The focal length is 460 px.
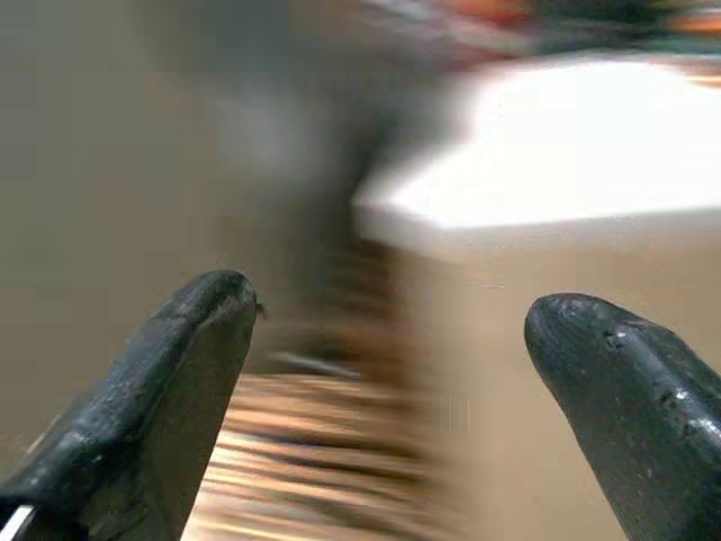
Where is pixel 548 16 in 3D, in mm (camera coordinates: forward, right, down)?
(869, 360, -479)

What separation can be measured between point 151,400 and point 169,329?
0.01 m

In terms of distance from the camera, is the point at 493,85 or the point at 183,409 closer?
the point at 183,409

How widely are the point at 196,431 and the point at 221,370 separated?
0.041ft

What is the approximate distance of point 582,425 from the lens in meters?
0.09

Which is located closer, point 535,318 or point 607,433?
point 607,433

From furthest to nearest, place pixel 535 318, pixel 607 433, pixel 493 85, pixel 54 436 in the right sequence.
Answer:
pixel 493 85 > pixel 535 318 > pixel 607 433 > pixel 54 436

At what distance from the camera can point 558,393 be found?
93mm

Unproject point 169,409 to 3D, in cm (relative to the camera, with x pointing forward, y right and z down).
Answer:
(6.4, -2.7, 2.0)

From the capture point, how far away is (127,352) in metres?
0.07

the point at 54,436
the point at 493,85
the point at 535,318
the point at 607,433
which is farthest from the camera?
the point at 493,85

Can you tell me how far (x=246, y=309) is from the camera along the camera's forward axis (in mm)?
98

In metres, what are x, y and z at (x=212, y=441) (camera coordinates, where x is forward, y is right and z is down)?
(0.083, -0.027, 0.032)

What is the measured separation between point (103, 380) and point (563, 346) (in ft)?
0.26

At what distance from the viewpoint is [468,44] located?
0.85 metres

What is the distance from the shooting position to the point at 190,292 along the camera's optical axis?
0.271ft

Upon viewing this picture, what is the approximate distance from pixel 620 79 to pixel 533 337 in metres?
0.92

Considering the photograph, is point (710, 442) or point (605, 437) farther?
point (605, 437)

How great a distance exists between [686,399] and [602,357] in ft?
0.05

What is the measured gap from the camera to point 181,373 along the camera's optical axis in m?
0.07

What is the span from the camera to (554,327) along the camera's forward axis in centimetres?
9.2

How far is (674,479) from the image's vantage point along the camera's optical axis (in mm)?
61
